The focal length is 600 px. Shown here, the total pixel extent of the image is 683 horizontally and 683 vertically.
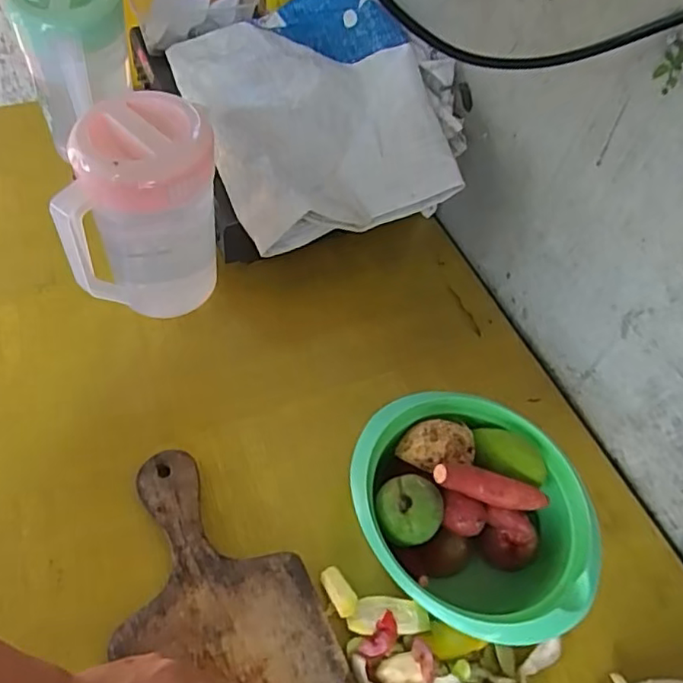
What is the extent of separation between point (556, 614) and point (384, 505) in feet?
0.452

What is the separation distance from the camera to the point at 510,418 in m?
0.560

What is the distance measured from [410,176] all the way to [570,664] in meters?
0.455

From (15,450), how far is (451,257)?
0.536 metres

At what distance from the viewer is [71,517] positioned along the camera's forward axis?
0.542 metres

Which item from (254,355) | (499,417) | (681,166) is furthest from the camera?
(254,355)

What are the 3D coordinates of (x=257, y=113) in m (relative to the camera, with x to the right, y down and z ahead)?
(-0.093, -0.255, 0.643)

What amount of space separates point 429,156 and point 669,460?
36.0cm

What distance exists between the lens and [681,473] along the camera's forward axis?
0.579 m

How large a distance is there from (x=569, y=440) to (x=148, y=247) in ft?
1.562

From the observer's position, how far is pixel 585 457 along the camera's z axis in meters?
0.646

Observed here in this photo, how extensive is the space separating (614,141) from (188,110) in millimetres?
369

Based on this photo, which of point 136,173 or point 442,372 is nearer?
point 136,173

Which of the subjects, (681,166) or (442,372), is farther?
(442,372)

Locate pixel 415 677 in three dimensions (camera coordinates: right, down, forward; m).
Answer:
(0.053, 0.253, 0.497)

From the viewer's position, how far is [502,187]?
672 millimetres

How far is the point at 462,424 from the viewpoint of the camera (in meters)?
0.554

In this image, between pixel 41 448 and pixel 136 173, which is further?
pixel 41 448

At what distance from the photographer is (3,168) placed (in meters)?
0.753

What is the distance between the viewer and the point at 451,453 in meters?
0.526

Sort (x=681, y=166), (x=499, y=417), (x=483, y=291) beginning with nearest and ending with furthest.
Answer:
(x=681, y=166), (x=499, y=417), (x=483, y=291)

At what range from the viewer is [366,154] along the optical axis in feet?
2.134

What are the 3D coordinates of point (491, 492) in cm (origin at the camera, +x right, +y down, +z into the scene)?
(11.6, 11.6, 50.5)
